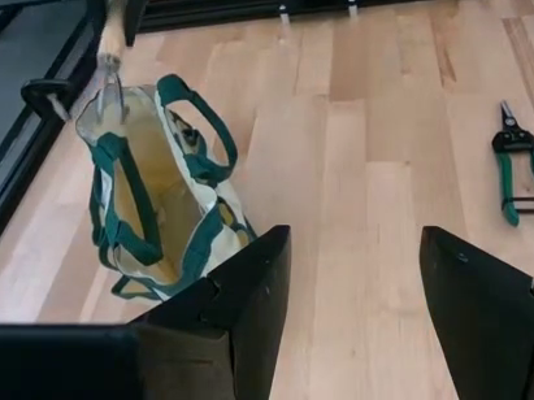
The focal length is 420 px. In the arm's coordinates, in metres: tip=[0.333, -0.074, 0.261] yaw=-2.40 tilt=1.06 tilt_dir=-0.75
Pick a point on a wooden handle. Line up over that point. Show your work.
Wooden handle: at (113, 40)
Going straight down, the gripper lands: below the picture
Gap right in the picture ≈ -0.159 m
Gap up in the picture ≈ 0.201 m
Picture right, in the arm's axes = (cos(yaw), sin(yaw)) = (cos(-2.40), sin(-2.40)) = (-0.737, -0.675)
Picture up, in the arm's axes = (-sin(yaw), cos(yaw)) = (0.675, -0.737)
Move = gap right * picture right + gap up * picture up = -0.159 * (-0.737, -0.675) + 0.201 * (0.675, -0.737) = (0.253, -0.041) m
New position = tip + move = (0.333, -0.074) + (0.253, -0.041) = (0.586, -0.115) m
Length of the move = sqrt(0.253^2 + (-0.041)^2) = 0.256 m
Lined up already (within 0.02 m)? 0.256 >= 0.02, so no
